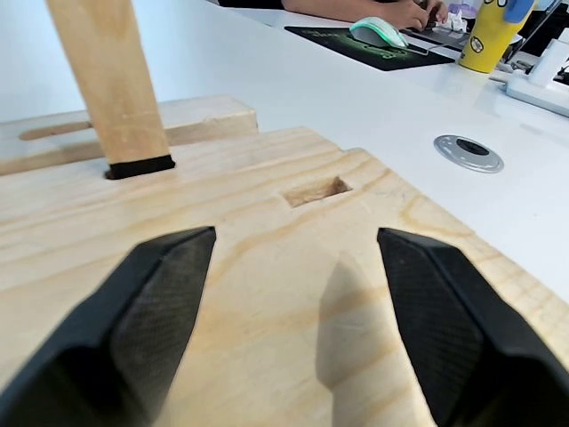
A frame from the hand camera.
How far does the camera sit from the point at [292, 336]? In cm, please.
About 8.6 centimetres
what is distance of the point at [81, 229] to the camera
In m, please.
About 0.102 metres
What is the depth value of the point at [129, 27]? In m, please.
About 0.101 metres
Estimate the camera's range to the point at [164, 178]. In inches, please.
About 5.0 inches
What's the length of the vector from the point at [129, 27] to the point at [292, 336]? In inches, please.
About 5.0 inches
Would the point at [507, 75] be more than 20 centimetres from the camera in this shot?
Yes
